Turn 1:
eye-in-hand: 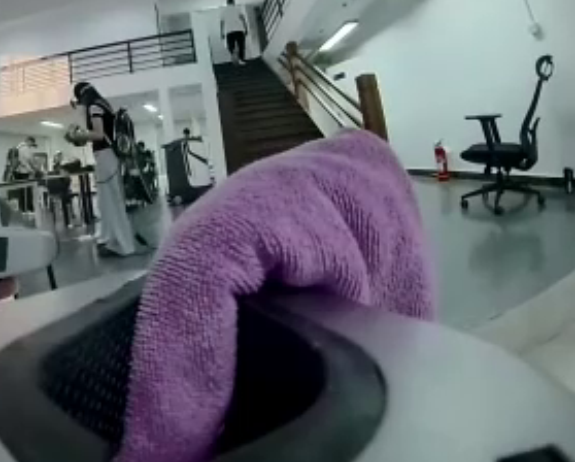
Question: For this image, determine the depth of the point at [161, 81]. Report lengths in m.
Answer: 5.6 metres

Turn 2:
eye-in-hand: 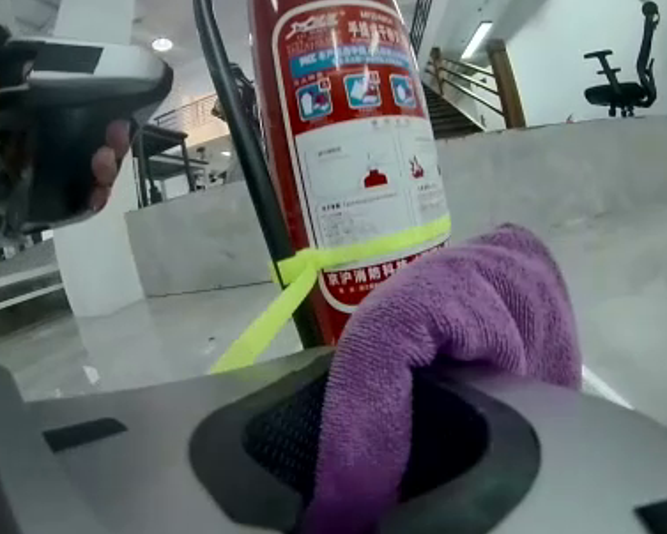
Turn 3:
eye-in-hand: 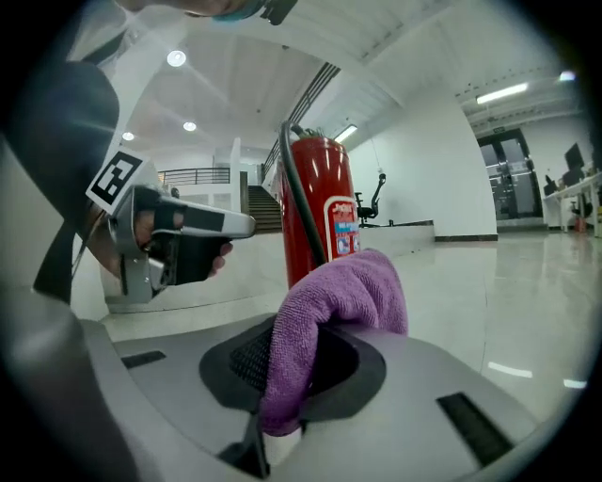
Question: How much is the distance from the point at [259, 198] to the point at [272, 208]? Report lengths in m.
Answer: 1.1 metres

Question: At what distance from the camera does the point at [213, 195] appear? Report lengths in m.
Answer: 5.5 metres

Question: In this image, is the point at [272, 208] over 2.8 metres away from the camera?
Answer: yes

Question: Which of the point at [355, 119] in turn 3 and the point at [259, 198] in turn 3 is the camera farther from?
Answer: the point at [259, 198] in turn 3

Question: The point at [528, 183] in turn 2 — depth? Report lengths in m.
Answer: 0.5 metres

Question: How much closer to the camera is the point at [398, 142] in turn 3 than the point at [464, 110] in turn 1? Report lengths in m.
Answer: 1.1 metres

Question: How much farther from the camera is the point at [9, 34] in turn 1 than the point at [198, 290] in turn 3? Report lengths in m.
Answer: 3.8 metres

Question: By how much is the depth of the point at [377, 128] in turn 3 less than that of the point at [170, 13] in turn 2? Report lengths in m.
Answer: 1.9 metres

